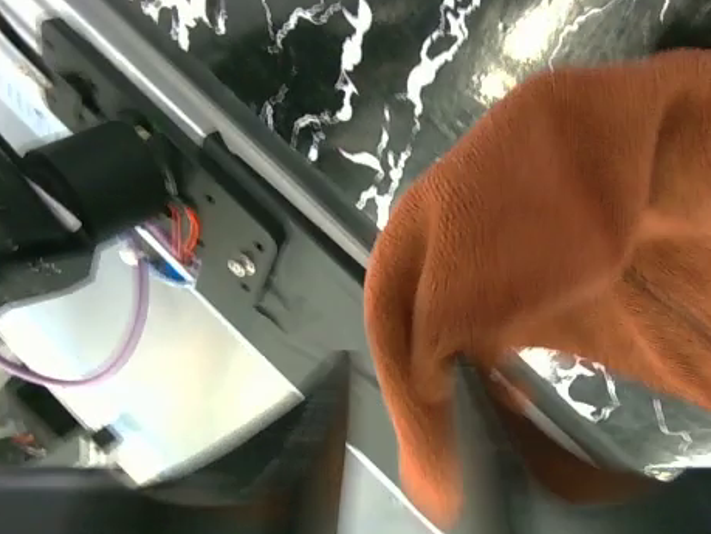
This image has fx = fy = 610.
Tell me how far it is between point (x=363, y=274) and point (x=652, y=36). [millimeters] 180 millimeters
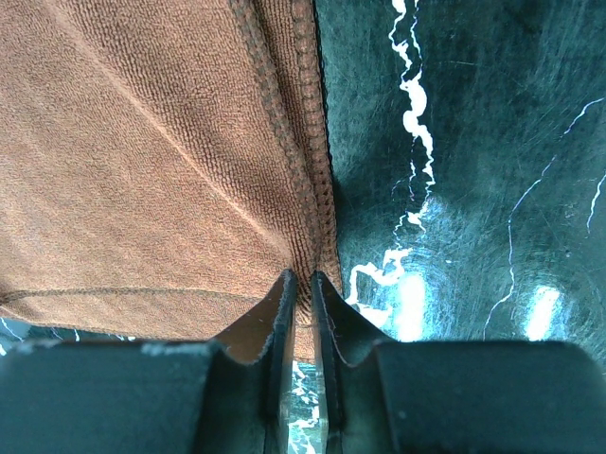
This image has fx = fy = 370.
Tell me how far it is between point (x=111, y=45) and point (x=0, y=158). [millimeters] 98 millimeters
